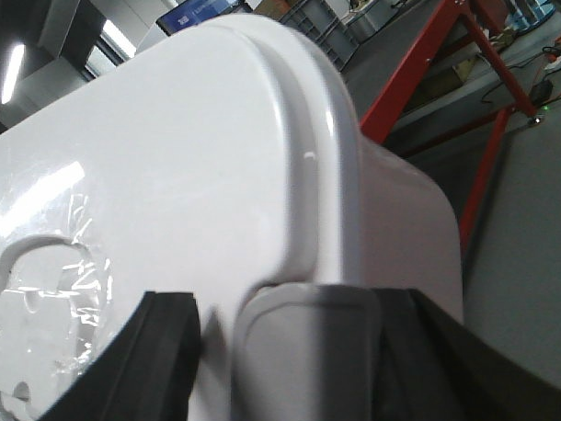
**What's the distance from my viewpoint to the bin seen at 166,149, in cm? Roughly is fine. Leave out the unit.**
16

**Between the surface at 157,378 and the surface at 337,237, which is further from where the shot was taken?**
surface at 337,237

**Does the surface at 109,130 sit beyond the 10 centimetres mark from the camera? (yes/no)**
yes

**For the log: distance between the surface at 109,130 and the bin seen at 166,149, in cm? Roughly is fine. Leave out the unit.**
4

